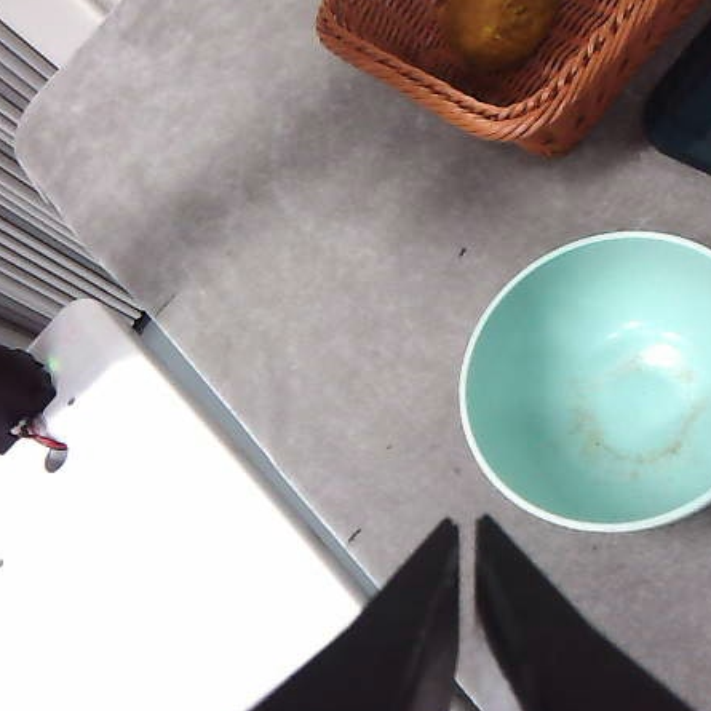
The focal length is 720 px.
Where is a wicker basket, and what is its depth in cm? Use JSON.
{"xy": [540, 106], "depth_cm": 32.5}
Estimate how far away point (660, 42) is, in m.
0.38
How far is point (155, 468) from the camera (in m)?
0.41
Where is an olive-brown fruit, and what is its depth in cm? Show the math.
Position in the image: (494, 26)
Endpoints: (444, 29), (548, 29)
Apparent span = 548 − 444 = 104 px
Physical span ≈ 5.7 cm
Depth = focal length × physical span / apparent span = 720 × 5.7 / 104 = 39.5 cm
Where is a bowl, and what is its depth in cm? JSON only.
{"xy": [622, 371], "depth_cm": 32.2}
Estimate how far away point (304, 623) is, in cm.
33.8
